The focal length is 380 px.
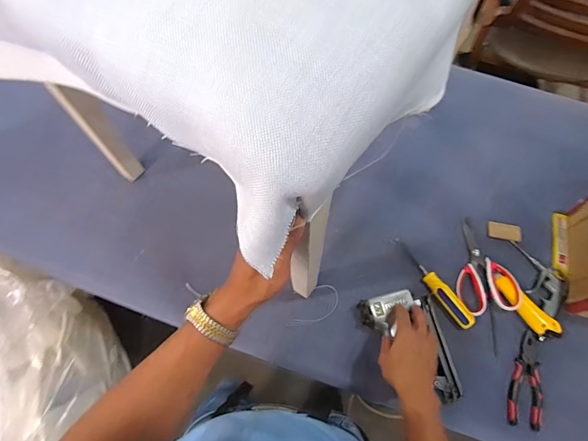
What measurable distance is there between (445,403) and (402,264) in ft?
0.806

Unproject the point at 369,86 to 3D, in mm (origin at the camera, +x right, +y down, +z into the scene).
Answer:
(61, -106, 301)

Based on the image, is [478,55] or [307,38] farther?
[478,55]

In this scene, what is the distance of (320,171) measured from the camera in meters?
0.300

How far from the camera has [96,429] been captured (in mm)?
356

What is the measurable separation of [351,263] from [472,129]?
0.382 metres

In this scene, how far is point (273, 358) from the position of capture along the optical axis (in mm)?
698

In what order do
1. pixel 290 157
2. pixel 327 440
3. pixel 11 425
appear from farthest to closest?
1. pixel 11 425
2. pixel 327 440
3. pixel 290 157

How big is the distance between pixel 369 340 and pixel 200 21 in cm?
56.1

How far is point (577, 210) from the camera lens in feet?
2.339

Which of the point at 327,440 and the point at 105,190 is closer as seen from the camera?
the point at 327,440

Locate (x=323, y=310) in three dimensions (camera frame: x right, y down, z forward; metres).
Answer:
(0.055, 0.166, 0.702)

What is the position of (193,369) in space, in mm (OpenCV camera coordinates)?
(-98, 148, 392)

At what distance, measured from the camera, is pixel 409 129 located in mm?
789

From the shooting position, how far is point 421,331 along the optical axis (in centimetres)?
57.4

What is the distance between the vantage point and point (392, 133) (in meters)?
0.790

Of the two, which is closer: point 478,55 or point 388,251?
point 388,251

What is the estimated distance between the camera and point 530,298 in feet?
2.218

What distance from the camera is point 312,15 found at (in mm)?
306

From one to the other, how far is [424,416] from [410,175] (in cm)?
46.4

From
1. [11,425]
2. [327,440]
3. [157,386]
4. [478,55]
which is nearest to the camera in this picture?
[157,386]

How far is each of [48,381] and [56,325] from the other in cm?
13.5

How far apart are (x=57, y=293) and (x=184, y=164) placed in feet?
1.560
